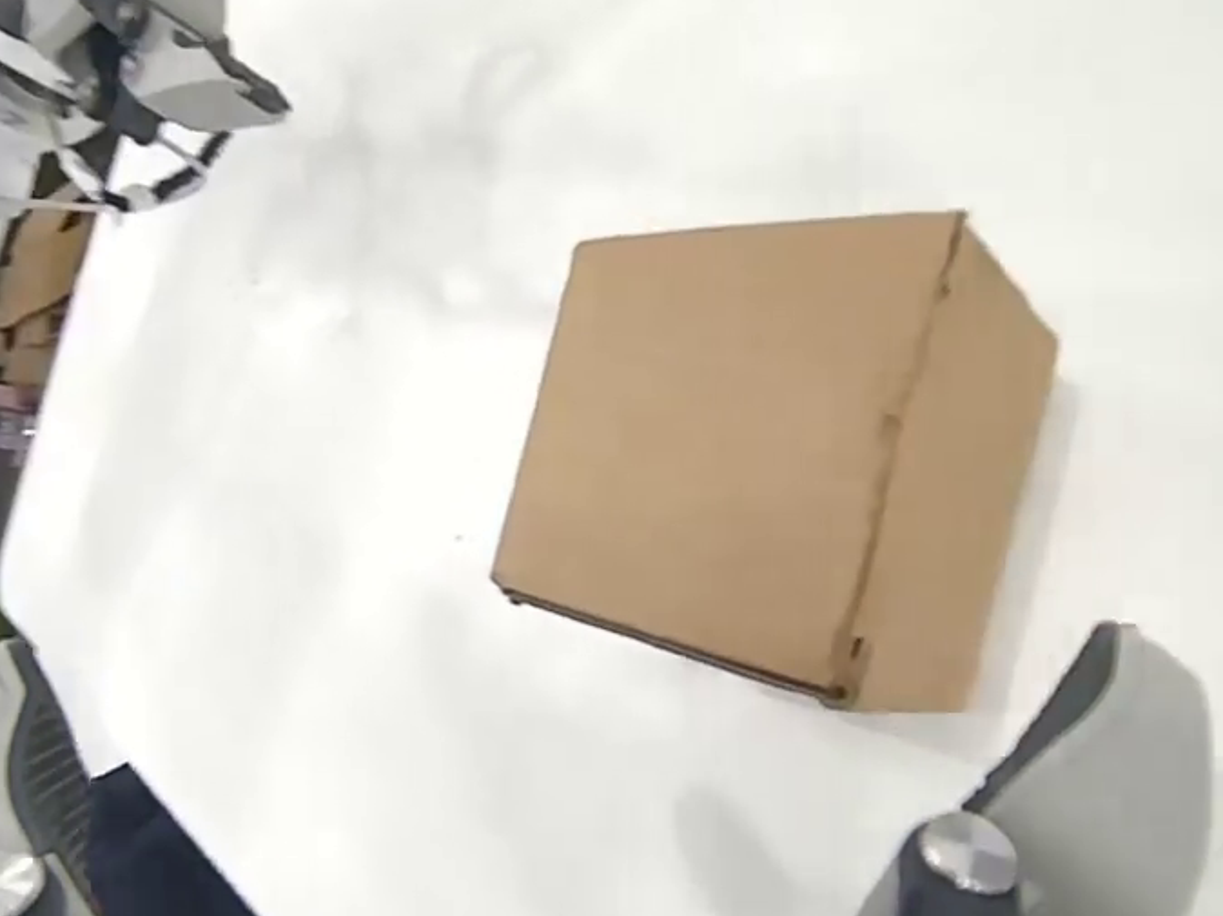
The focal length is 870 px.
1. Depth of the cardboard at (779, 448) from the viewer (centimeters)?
15 cm.
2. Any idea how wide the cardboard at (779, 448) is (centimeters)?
10 cm.
